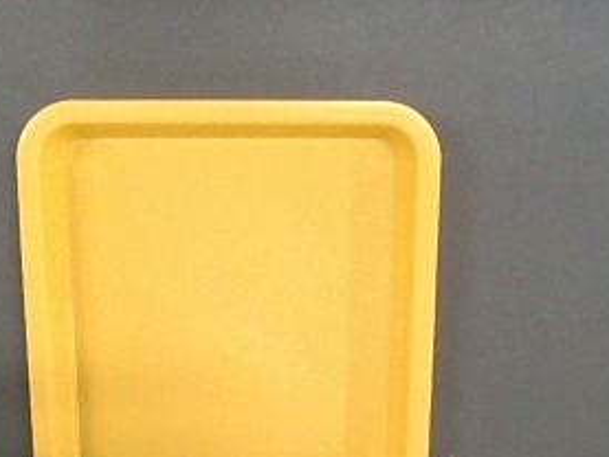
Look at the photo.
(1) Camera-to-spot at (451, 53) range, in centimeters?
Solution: The spot at (451, 53) appears at a camera distance of 56.0 centimetres.
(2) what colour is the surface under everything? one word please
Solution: grey
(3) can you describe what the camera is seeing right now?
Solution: there's a yellow tray with rounded corners and a raised rim, lying on a plain dark grey surface. it looks empty, and its lower end runs out of the frame. nothing else is clearly in view.
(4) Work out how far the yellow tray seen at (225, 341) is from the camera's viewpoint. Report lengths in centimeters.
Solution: The estimated depth of the yellow tray seen at (225, 341) from the camera is 57.6 centimetres.
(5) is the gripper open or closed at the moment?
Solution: i can't tell, since no gripper is visible in this photo.
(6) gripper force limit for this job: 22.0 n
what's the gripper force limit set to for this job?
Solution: 22.0 n
